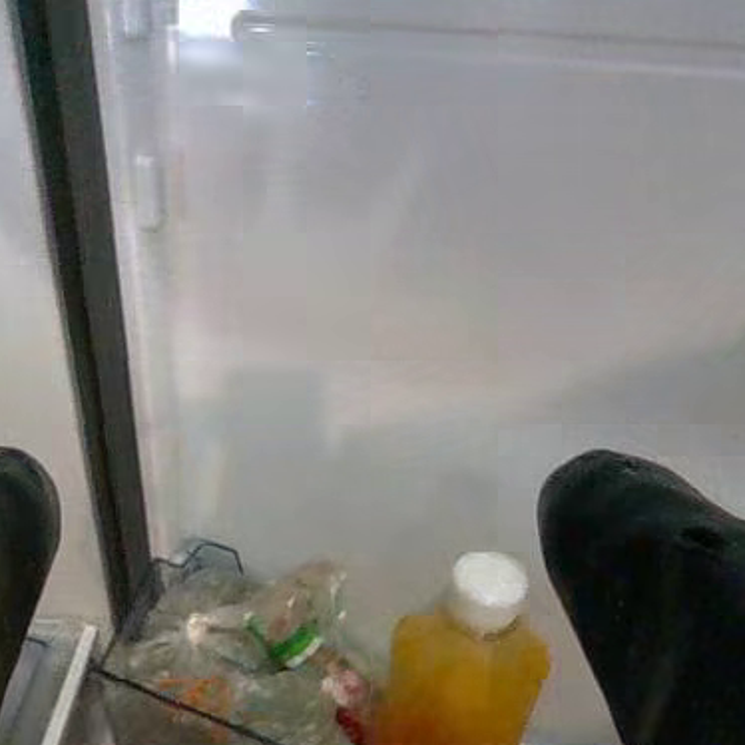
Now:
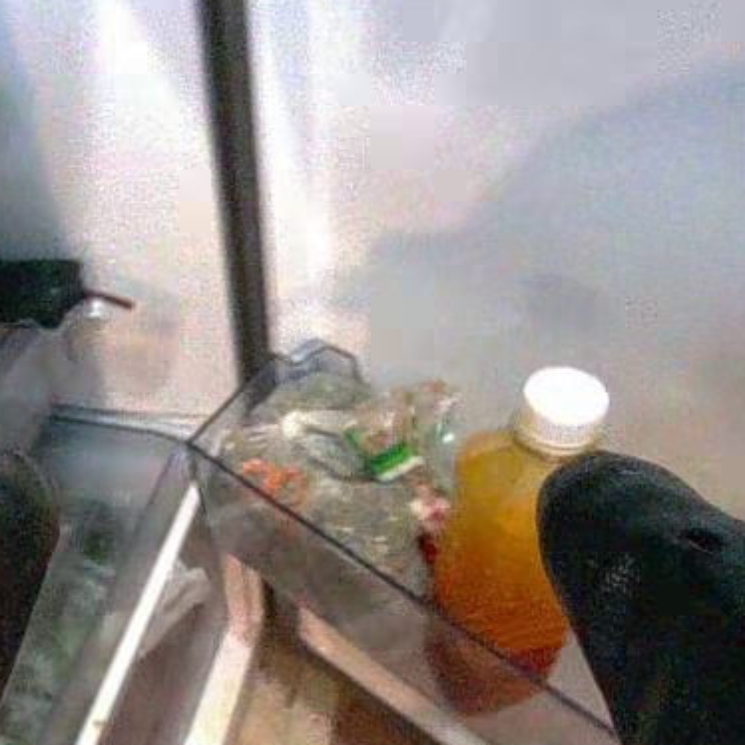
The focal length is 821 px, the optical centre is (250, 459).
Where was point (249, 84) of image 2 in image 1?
[108, 316]
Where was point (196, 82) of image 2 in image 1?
[54, 312]
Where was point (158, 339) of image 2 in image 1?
hidden
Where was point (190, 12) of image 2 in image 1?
[47, 253]
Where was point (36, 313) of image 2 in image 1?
out of view
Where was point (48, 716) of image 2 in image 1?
out of view
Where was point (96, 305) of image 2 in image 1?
out of view
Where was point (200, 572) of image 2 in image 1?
out of view
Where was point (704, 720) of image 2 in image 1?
on the gripper
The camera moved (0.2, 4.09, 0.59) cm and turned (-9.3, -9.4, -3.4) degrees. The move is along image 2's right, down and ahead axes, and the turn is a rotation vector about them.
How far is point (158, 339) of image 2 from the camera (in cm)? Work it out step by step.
Same point in image 1: hidden, so can't triangulate
Depth by eye ≈ 53.6 cm
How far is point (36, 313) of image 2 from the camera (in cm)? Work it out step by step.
Same point in image 1: out of view, so can't triangulate
Depth by eye ≈ 47.9 cm
